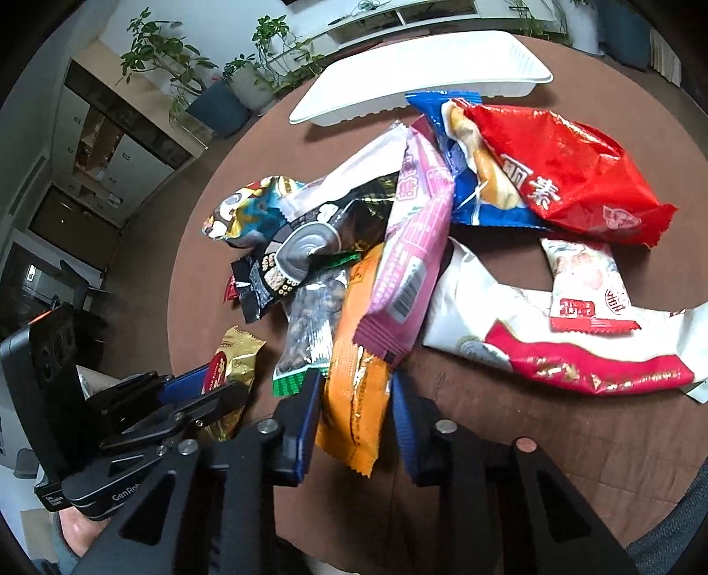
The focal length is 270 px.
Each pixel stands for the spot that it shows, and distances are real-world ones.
1. What distance separates pixel column 246, row 91 from pixel column 371, row 156?
About 221.7 cm.
2. How far is pixel column 128, row 312 located from pixel column 198, row 296?
About 256.8 cm.
3. Along the camera's viewing axis, how much farther is pixel column 154, row 315 than pixel column 342, row 377?
About 139.1 cm.
